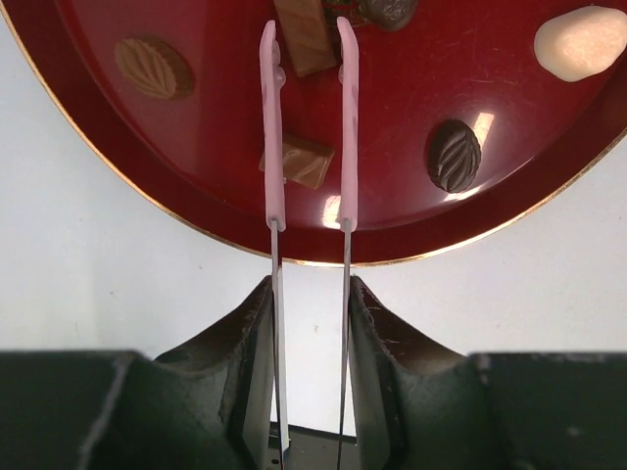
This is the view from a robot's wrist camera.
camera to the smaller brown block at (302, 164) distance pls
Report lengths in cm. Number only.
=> 19.1
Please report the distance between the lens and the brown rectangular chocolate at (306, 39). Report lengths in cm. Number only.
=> 16.9
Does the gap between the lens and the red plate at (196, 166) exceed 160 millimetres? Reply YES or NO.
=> YES
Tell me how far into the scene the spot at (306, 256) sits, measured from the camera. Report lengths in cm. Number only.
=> 20.7
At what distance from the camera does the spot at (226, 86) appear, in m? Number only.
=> 0.193
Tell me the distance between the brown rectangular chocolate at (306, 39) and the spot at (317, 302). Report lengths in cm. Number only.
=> 15.1
